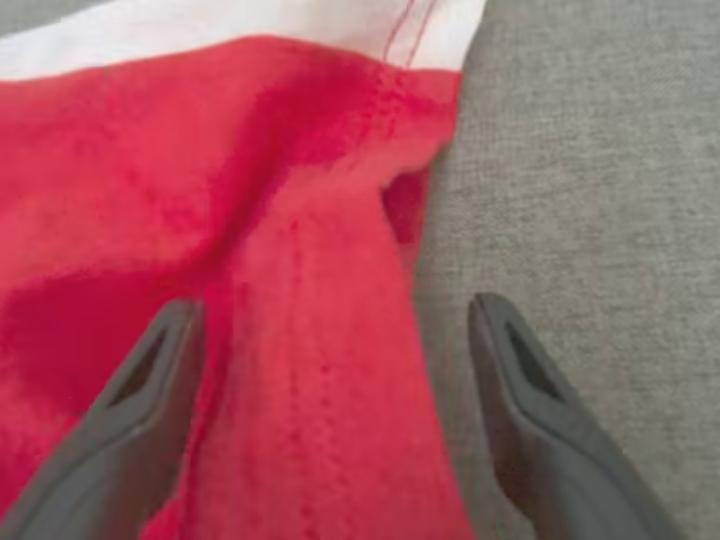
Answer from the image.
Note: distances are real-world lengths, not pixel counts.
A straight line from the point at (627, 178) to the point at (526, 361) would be 4.6 cm long.
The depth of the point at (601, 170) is 12.2 cm.
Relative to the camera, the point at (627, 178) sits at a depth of 12.0 cm.
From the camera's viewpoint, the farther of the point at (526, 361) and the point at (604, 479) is the point at (526, 361).
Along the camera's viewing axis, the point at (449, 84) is 13.8 cm out.
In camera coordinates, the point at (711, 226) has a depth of 11.2 cm.
